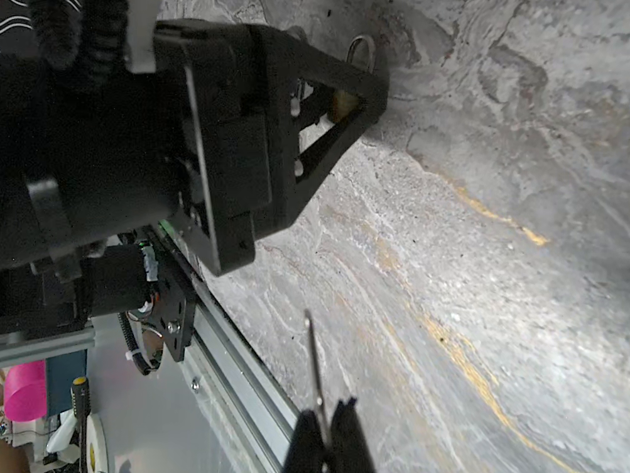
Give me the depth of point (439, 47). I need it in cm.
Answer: Approximately 16 cm
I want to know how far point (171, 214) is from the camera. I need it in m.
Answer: Approximately 0.15 m
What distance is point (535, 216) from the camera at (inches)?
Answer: Approximately 6 in
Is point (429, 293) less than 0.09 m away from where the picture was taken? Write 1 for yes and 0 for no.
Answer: 0
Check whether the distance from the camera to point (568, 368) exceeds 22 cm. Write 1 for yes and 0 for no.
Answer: 0
